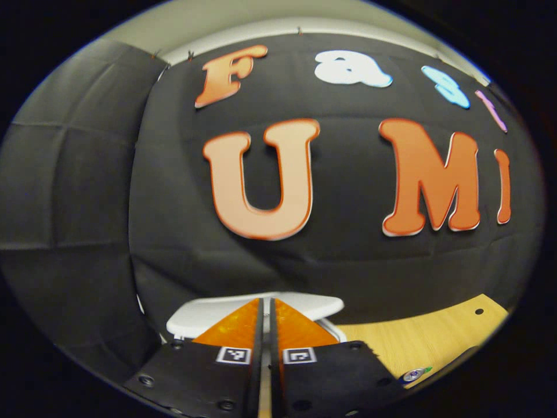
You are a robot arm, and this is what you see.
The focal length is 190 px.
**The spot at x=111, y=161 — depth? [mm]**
436 mm

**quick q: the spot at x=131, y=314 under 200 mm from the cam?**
no

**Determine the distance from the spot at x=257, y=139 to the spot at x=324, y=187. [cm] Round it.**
24 cm

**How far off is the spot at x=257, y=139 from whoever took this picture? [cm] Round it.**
50 cm

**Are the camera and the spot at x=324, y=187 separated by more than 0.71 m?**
no

